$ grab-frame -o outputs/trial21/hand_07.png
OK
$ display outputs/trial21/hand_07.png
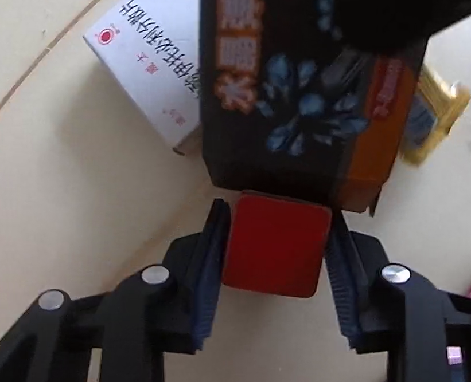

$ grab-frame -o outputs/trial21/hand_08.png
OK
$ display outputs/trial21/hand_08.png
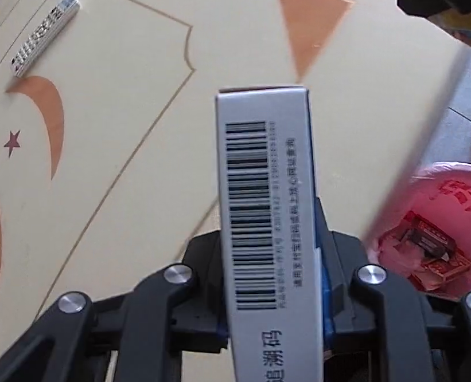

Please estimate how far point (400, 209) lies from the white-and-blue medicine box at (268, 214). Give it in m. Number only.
0.485
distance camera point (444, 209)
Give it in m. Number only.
0.538
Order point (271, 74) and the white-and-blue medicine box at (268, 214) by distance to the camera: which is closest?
white-and-blue medicine box at (268, 214)
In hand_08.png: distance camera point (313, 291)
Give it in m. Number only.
0.069
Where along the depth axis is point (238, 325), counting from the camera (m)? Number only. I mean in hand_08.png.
0.072
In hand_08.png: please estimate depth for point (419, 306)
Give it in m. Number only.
0.068
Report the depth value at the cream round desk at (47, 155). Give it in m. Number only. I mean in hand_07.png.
0.141
